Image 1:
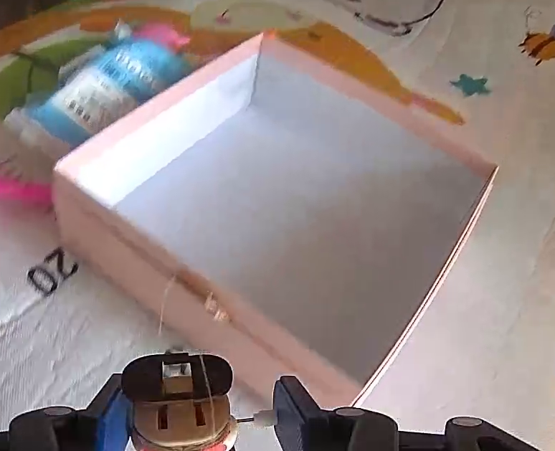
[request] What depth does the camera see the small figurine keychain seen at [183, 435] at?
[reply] 0.113 m
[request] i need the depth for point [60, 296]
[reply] 0.295 m
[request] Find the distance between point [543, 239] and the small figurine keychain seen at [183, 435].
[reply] 0.363 m
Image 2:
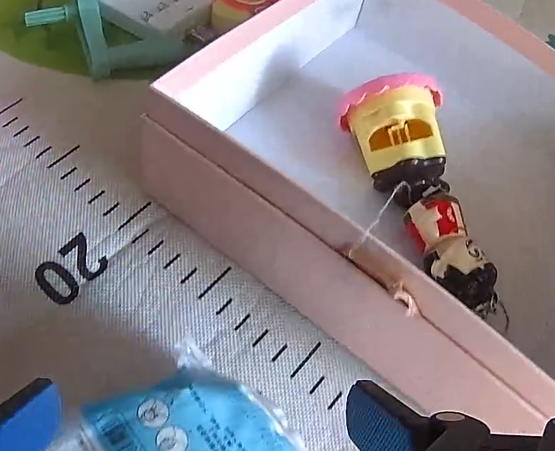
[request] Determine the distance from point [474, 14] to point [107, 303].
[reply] 0.256 m
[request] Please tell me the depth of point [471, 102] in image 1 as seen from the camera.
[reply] 0.517 m
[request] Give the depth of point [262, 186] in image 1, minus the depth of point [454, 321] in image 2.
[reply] 0.204 m
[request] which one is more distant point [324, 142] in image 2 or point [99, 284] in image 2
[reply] point [324, 142] in image 2
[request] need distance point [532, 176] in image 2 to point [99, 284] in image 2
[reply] 0.249 m
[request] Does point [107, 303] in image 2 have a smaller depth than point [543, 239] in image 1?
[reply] yes
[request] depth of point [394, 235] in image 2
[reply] 0.256 m
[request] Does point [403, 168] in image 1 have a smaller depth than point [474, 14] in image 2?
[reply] no
